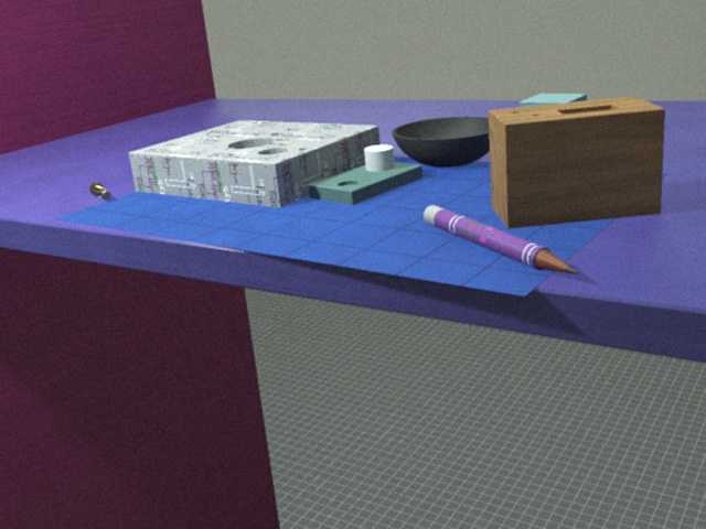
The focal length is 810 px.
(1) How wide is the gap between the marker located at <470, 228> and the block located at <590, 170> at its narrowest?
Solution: ~2.5 cm
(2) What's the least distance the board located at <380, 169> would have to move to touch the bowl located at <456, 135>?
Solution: ~1.3 cm
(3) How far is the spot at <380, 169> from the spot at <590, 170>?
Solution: ~19.9 cm
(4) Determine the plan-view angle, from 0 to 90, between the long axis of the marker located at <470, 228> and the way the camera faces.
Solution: ~25 degrees
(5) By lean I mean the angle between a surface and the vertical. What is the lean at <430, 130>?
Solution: ~27 degrees
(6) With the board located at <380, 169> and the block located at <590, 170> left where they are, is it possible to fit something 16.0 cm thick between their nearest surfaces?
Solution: no
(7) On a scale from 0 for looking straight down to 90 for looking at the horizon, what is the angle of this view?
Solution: ~70 degrees
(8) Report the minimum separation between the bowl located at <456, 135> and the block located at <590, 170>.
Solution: ~10.2 cm
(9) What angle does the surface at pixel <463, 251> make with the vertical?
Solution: ~90 degrees
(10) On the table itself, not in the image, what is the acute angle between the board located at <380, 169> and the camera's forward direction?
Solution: ~44 degrees
